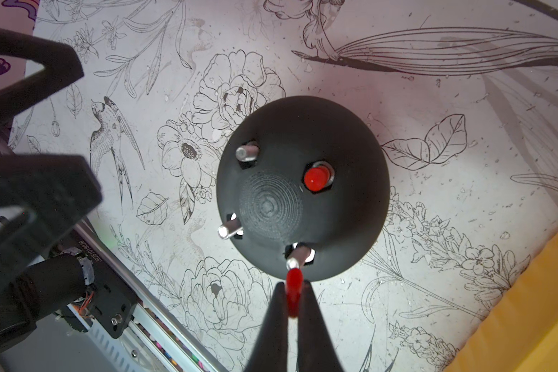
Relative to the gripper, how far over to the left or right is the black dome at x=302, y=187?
0.004 m right.
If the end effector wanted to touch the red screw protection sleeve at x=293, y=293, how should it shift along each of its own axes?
0.000 m right, 0.008 m up and 0.004 m back.
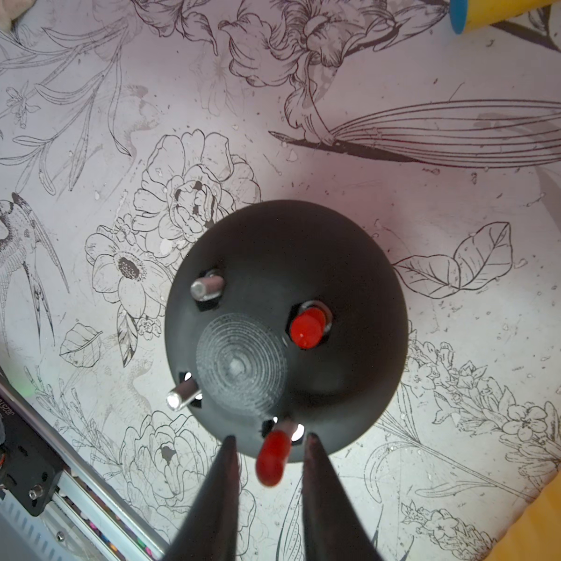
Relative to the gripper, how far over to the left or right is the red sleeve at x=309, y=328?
0.012 m right.
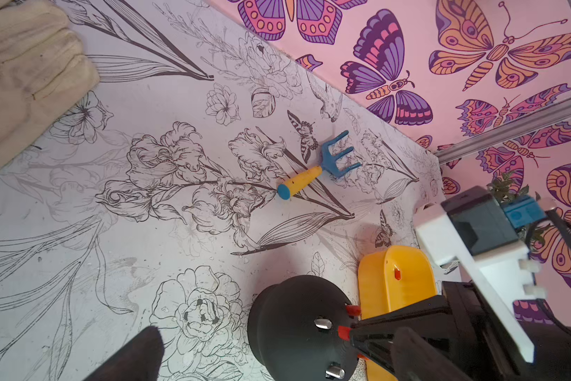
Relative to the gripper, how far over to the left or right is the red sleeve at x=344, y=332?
0.061 m right.
